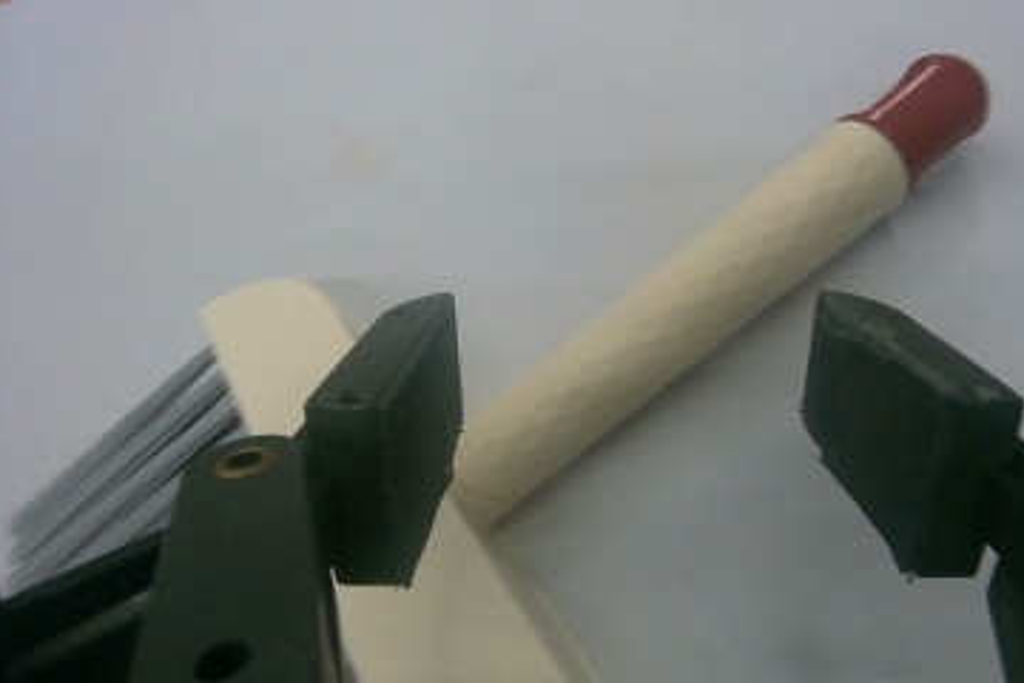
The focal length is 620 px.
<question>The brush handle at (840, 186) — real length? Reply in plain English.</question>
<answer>I'd put the brush handle at (840, 186) at 14.5 centimetres.</answer>
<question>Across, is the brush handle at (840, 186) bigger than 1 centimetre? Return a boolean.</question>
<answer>true</answer>
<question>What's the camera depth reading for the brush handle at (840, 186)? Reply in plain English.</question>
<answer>Roughly 13.4 centimetres.</answer>
